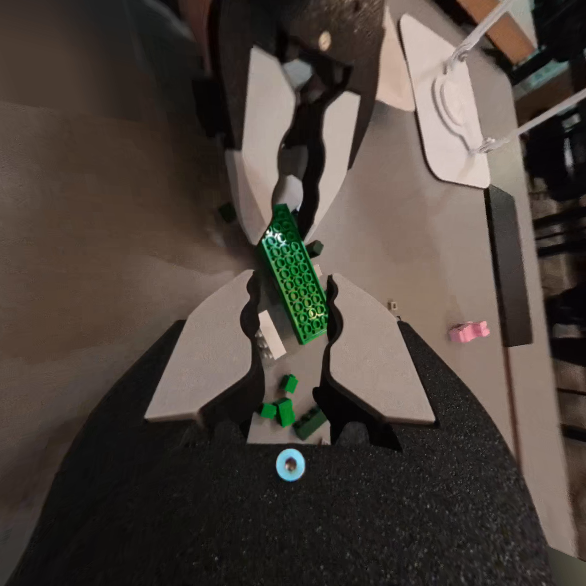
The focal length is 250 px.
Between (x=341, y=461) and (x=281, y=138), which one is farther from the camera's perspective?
(x=281, y=138)

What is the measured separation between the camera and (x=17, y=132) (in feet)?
0.415

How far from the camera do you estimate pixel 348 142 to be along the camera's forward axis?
0.155 metres

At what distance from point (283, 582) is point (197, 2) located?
193mm

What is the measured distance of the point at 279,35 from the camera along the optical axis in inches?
4.44

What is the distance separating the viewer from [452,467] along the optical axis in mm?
53

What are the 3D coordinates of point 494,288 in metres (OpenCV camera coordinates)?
(0.292, -0.006, 0.360)

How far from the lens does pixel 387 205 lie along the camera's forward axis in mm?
265

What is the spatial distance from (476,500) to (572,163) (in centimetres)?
245.8

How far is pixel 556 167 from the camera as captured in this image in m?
1.568

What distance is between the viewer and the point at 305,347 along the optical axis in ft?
0.633

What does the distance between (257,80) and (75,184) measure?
0.365 feet

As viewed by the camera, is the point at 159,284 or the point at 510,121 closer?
the point at 159,284

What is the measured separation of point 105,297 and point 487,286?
0.435m

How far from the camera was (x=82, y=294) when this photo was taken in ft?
0.427

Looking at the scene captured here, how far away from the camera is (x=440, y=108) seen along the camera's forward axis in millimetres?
331

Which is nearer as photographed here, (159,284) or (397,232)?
(159,284)

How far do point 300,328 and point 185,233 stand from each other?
0.097m

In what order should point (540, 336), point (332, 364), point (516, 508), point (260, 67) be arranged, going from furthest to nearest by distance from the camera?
1. point (540, 336)
2. point (260, 67)
3. point (332, 364)
4. point (516, 508)

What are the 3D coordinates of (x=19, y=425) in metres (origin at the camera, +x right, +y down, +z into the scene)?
(-0.124, 0.060, 0.112)

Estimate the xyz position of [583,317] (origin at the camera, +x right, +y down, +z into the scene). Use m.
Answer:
(1.338, 0.112, 1.144)

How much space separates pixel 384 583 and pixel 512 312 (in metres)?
0.471

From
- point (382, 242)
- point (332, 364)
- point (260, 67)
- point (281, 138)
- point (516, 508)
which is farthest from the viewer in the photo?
point (382, 242)
